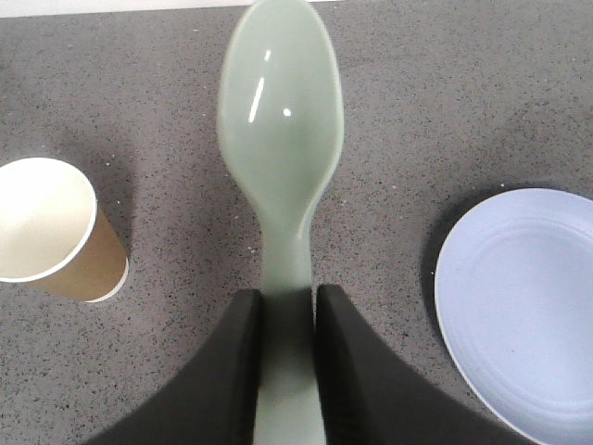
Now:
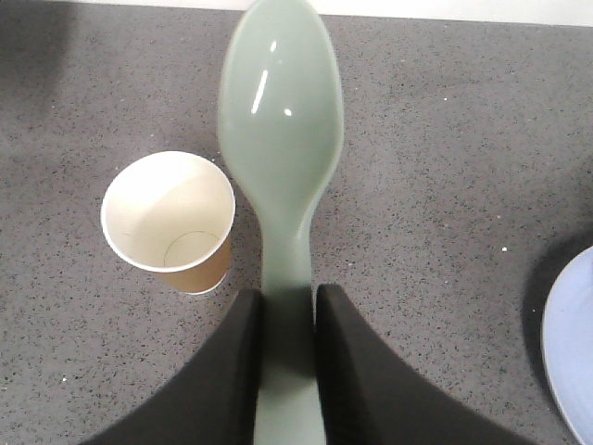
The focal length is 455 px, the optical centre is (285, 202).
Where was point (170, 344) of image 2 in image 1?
[73, 355]
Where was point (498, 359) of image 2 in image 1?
[400, 324]
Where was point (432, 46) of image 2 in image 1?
hidden
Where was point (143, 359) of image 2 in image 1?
[45, 373]
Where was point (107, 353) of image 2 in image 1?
[7, 373]
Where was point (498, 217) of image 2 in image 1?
[394, 187]
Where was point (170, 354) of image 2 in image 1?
[72, 365]
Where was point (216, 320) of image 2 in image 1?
[119, 325]
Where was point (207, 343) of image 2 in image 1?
on the gripper
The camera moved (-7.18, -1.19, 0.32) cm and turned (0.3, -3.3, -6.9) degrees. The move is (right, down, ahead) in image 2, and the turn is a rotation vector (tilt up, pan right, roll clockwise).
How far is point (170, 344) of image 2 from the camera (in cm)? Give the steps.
In image 1: (73, 355)
Lens distortion: small
Corrected for the turn = (73, 355) rotated by (-0.3, 3.3, 6.9) degrees = (87, 329)
Disparity in x = 87 − 170 = -83 px
Pixels from centre = 87 − 285 = -198 px
Depth = (focal length × move right − pixels from centre × move ahead) / disparity = (455 × (-7.18) − (-198) × 0.32) / (-83) = (-3266.9 − (-63.36)) / (-83) = -3203.54 / (-83) = 38.6 cm
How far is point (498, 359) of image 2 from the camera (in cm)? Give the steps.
In image 1: (400, 324)
Lens distortion: small
Corrected for the turn = (400, 324) rotated by (-0.3, 3.3, 6.9) degrees = (412, 343)
Disparity in x = 412 − 498 = -86 px
Pixels from centre = 412 − 285 = 127 px
Depth = (focal length × move right − pixels from centre × move ahead) / disparity = (455 × (-7.18) − 127 × 0.32) / (-86) = (-3266.9 − 40.64) / (-86) = -3307.54 / (-86) = 38.5 cm
